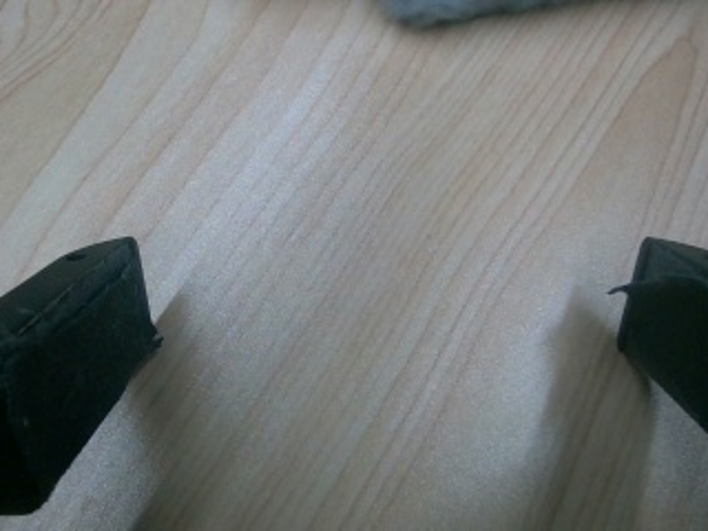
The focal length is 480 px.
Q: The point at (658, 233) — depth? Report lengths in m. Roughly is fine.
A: 0.10m
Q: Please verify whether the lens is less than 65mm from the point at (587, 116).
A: nope
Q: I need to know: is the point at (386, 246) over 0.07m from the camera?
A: yep
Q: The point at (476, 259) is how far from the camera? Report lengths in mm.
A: 102mm
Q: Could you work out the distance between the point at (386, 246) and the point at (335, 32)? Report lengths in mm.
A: 64mm
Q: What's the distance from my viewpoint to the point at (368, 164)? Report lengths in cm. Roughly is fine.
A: 11cm
